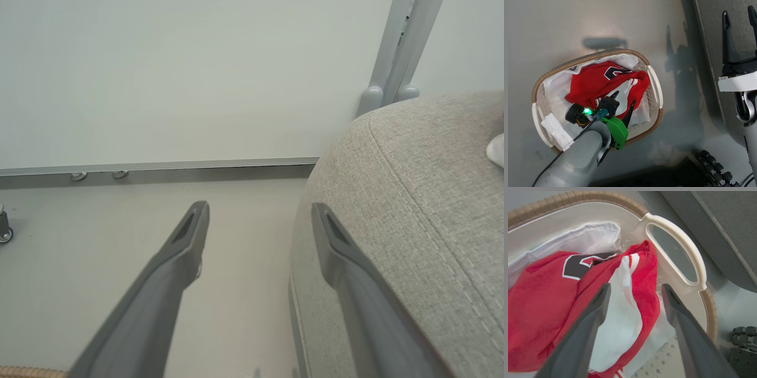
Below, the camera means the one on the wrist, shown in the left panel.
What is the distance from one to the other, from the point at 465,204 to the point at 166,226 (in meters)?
0.509

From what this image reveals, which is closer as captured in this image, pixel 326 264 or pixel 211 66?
pixel 326 264

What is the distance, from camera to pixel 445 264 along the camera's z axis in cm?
12.2

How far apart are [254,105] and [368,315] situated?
0.462 m

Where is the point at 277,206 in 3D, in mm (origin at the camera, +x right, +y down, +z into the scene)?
(57, 39, 572)

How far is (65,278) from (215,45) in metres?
0.490

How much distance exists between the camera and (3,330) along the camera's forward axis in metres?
0.394

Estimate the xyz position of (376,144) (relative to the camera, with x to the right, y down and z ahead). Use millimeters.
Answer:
(94, -34, 193)

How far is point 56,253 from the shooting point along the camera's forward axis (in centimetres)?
49.6

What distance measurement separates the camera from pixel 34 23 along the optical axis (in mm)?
371

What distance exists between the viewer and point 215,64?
1.413 feet

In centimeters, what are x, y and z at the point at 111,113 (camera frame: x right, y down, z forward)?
(-26.6, -14.4, 48.0)

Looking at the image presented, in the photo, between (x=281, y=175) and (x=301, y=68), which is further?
(x=281, y=175)

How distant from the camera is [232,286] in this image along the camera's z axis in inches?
17.51

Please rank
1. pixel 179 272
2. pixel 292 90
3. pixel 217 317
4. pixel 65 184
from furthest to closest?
pixel 65 184 → pixel 292 90 → pixel 217 317 → pixel 179 272

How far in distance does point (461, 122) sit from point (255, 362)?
0.377 metres

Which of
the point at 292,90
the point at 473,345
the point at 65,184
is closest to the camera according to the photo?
the point at 473,345

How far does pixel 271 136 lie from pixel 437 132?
379mm

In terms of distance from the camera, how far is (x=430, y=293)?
12.0cm

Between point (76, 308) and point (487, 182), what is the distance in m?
0.547

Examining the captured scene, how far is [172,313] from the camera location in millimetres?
74

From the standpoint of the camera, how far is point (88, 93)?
0.453 metres

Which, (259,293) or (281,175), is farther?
(281,175)
